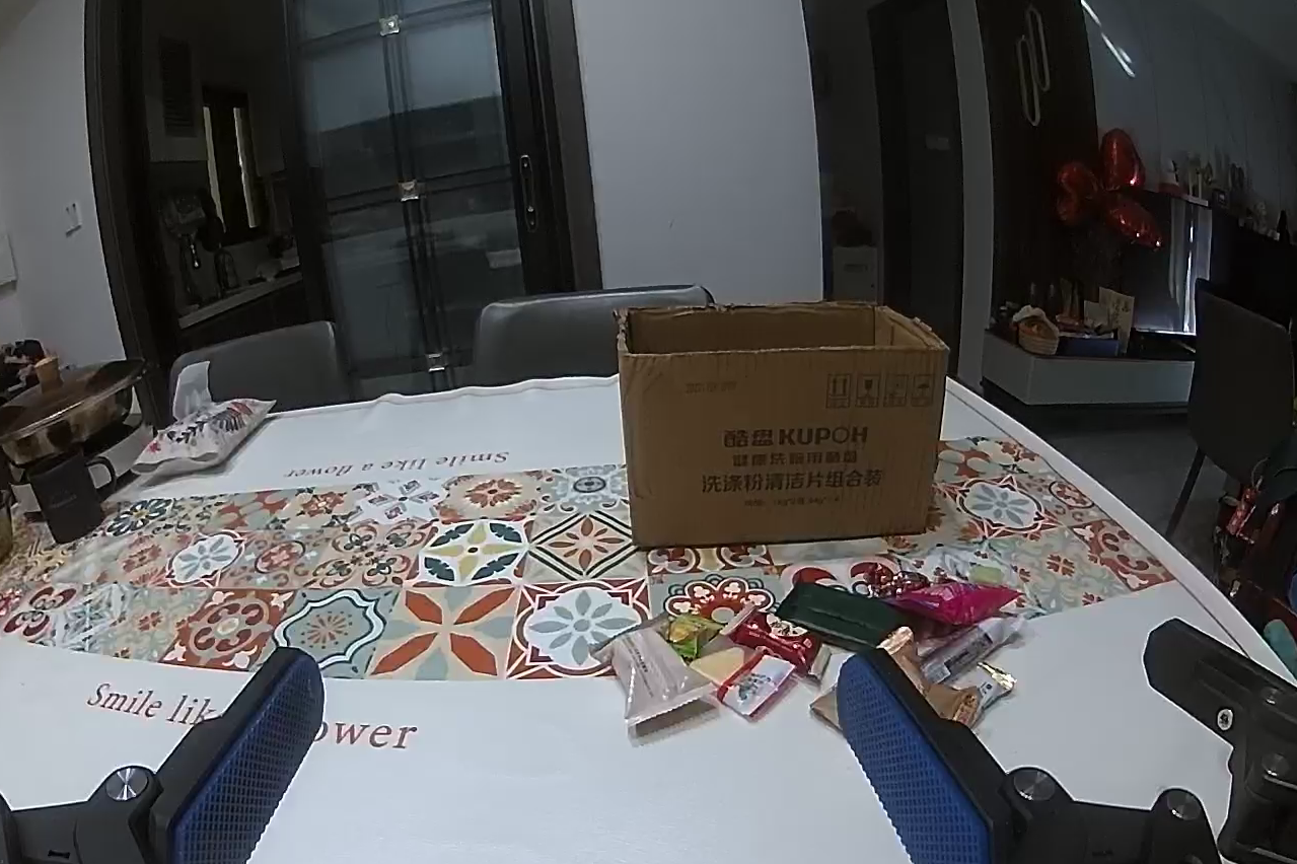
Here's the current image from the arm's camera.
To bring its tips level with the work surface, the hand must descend 174 mm.
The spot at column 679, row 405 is 116 mm above the work surface.
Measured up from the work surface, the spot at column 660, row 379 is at 134 mm.
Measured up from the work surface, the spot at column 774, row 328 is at 127 mm.
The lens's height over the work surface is 264 mm.
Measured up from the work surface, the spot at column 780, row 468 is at 65 mm.
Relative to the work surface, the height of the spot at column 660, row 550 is 0 mm.
